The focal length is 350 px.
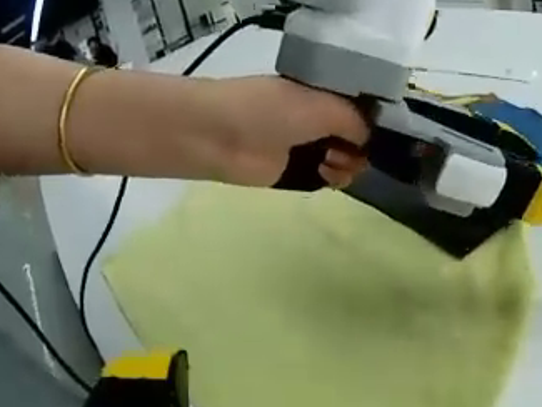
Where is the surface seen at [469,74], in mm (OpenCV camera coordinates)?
(290, -201, 442)

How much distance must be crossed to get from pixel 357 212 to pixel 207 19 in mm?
6683

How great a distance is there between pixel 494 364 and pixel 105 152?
0.23m

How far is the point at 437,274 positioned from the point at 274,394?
0.13 metres

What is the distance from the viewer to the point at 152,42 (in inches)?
238.55

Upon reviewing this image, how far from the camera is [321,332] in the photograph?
209mm

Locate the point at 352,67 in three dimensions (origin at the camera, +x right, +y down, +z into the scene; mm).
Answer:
(34, -61, 144)

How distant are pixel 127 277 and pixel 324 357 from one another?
0.22 meters

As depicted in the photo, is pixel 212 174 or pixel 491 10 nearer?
pixel 212 174

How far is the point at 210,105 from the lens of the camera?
0.522 feet

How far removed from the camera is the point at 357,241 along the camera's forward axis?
0.26 meters

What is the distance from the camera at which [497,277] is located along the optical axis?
7.27 inches

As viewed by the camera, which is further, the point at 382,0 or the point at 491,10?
the point at 491,10

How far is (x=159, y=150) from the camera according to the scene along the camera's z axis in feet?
0.55

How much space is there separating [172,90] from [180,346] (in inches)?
6.93

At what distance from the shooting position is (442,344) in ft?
0.55

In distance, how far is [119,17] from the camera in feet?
18.25

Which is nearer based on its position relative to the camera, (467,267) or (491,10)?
(467,267)

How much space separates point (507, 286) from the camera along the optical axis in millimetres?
176

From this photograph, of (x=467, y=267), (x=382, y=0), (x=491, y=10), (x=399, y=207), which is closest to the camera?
(x=382, y=0)

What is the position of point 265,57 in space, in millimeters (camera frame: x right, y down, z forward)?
(-31, -384, 883)

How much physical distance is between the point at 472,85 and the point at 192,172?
41.4 centimetres

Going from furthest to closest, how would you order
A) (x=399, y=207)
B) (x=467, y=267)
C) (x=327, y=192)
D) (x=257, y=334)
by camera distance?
(x=327, y=192) → (x=399, y=207) → (x=257, y=334) → (x=467, y=267)
